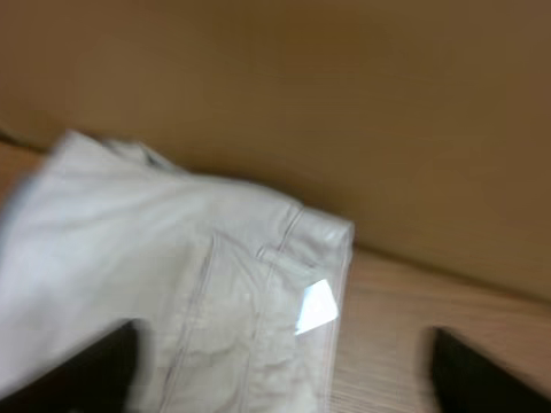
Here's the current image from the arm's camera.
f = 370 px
Q: depth of point x=28, y=264
Round it.
A: 11 inches
Q: Looking at this photo, is point x=242, y=333 farther from the camera than point x=393, y=311? Answer yes or no.
A: no
Q: Which would the camera see as farther away: point x=195, y=179 or point x=425, y=347?
A: point x=425, y=347
Q: How far back from the lens is point x=107, y=252? Round it.
A: 11 inches
Q: what is distance of point x=311, y=310 to the camera
Round it.
A: 13 inches
Q: Work out how far point x=425, y=347 is from point x=311, y=310. Round it.
A: 6 inches
Q: What's the length of the vector from point x=107, y=252 to point x=28, y=264? Round it.
A: 2 inches
